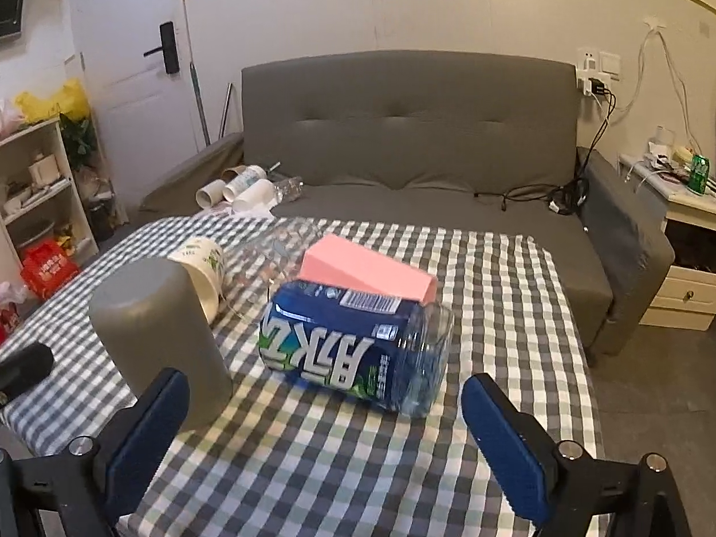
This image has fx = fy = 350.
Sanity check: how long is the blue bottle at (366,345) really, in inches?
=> approx. 4.4 inches
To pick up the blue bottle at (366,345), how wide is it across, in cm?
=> approx. 5.9 centimetres
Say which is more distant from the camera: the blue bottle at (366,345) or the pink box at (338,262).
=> the pink box
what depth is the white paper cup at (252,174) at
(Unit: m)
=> approx. 1.139 metres
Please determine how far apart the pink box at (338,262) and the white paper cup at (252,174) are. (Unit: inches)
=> approx. 38.2 inches
